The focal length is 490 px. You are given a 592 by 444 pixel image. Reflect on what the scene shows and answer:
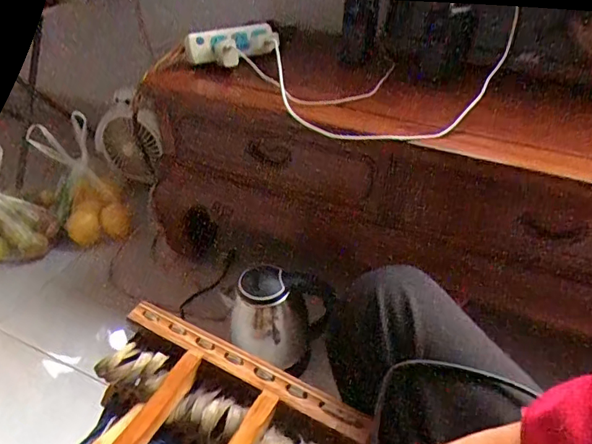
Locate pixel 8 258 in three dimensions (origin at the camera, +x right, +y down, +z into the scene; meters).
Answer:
(-0.674, 0.085, 1.159)

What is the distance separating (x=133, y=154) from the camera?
51.71 inches

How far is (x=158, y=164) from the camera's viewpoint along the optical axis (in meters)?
1.08

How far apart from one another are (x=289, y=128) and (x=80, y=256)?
68.4cm

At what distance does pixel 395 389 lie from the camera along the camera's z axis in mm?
457

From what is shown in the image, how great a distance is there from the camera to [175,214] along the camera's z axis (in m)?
1.11

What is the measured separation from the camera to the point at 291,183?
0.89 meters

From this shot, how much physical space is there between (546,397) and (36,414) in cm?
82.8

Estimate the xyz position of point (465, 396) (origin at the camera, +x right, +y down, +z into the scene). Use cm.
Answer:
(14.9, 15.4, 43.6)

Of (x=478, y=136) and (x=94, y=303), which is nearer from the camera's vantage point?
(x=478, y=136)

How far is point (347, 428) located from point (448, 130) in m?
0.47

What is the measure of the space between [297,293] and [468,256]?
0.30 m

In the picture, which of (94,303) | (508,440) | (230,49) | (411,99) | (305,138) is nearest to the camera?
(508,440)

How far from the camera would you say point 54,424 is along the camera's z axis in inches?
32.52

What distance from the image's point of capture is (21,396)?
0.87 metres

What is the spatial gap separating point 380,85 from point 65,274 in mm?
910

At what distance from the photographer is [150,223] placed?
1.15 m

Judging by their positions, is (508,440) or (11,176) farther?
(11,176)

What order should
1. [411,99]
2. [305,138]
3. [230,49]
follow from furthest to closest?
1. [230,49]
2. [305,138]
3. [411,99]

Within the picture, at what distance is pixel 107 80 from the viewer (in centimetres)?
147.6

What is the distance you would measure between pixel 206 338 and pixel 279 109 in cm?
42.7

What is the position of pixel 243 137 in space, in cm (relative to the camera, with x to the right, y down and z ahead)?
(-9.8, -15.7, 92.1)

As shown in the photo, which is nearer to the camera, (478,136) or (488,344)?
(488,344)
